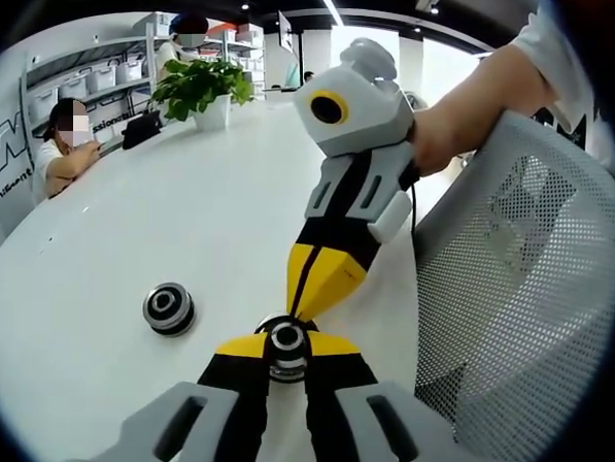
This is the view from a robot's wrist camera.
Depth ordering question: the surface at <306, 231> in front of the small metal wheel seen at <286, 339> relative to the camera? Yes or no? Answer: No.
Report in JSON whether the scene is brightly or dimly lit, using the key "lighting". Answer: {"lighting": "bright"}
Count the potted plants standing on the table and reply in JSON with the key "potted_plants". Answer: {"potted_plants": 1}
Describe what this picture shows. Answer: A wide-angle view of a white table where grey, black and yellow grippers meet at a small round metal part, with a similar part nearby, a mesh basket on the right, and people, a plant and storage shelves in the background.
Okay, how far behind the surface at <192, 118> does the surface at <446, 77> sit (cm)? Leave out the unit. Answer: 226.7
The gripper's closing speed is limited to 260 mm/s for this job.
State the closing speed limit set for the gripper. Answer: The gripper's closing speed is limited to 260 mm/s.
